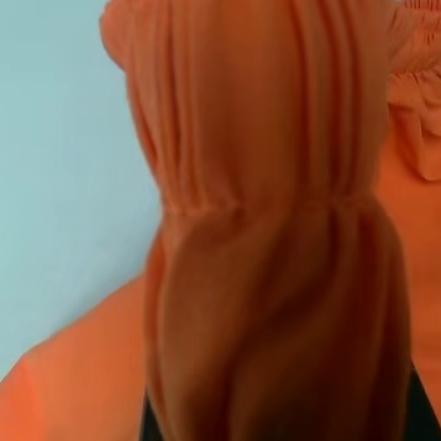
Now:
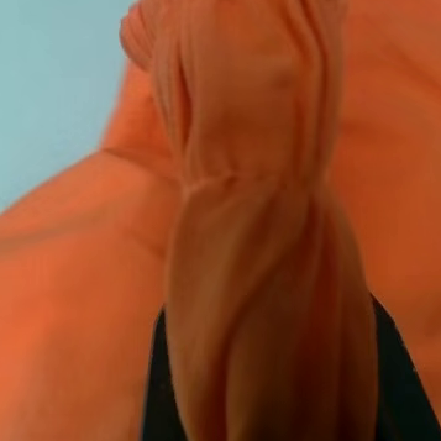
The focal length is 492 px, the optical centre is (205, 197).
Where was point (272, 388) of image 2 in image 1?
on the gripper
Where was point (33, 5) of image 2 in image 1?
hidden
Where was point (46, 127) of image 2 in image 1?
[143, 170]
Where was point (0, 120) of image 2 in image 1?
[96, 162]
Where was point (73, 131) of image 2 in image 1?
hidden
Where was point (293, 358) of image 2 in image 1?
on the gripper
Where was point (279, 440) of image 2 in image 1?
on the gripper
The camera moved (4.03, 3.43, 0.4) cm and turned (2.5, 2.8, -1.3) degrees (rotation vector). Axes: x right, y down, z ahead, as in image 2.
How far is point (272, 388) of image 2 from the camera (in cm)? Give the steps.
Same point in image 1: it moves with the camera, so can't triangulate
Depth by eye ≈ 7.1 cm
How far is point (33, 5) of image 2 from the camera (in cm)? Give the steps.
Same point in image 1: hidden, so can't triangulate
Depth by eye ≈ 30.9 cm
